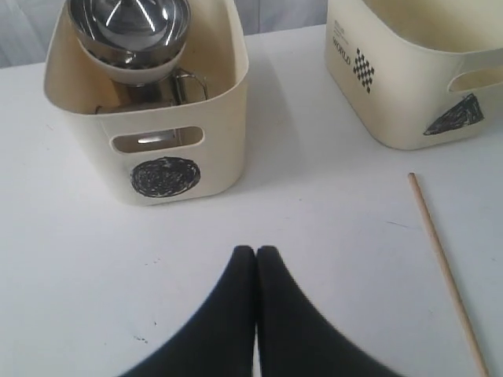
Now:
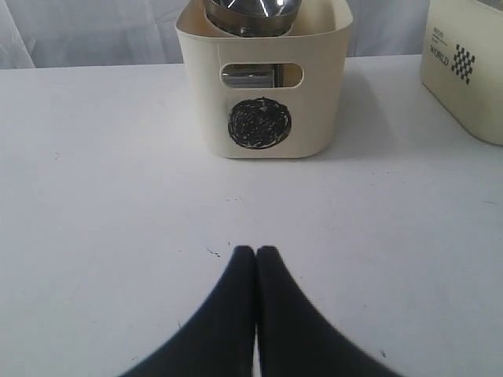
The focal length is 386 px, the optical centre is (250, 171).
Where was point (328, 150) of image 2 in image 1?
[242, 177]
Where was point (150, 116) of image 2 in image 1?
[40, 151]
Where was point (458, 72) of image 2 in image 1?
[359, 77]
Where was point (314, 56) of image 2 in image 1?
[213, 117]
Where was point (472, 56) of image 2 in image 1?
[372, 68]
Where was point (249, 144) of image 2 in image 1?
[159, 194]
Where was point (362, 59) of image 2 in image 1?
[267, 36]
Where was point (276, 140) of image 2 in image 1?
[187, 186]
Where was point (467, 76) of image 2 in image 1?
[367, 85]
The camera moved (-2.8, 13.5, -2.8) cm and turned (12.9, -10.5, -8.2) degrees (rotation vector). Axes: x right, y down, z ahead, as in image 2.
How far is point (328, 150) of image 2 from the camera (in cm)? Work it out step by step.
Match in image 1: (242, 177)
Lens distortion: small
Without the rotation = (242, 177) rotated by (-12.9, 10.5, 8.2) degrees = (307, 270)
Shift in y = 270 − 150 = 120 px
Pixels from centre = 270 − 171 = 99 px
Depth = (focal length × move down − pixels from centre × move ahead) / shift = (386 × 13.5 − 99 × (-2.8)) / 120 = (5211 − (-277.2)) / 120 = 5488.2 / 120 = 45.7 cm
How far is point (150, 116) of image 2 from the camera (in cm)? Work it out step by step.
Match in image 1: (40, 151)
Lens distortion: small
Without the rotation = (40, 151) rotated by (-12.9, 10.5, 8.2) degrees = (122, 214)
Shift in y = 214 − 116 = 98 px
Pixels from centre = 214 − 171 = 43 px
Depth = (focal length × move down − pixels from centre × move ahead) / shift = (386 × 13.5 − 43 × (-2.8)) / 98 = (5211 − (-120.4)) / 98 = 5331.4 / 98 = 54.4 cm
